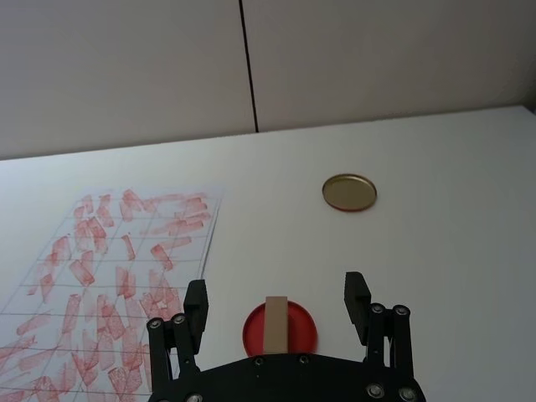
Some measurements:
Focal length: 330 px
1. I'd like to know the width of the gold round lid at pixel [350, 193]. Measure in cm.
6.5 cm
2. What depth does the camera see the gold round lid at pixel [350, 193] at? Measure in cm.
40.6 cm
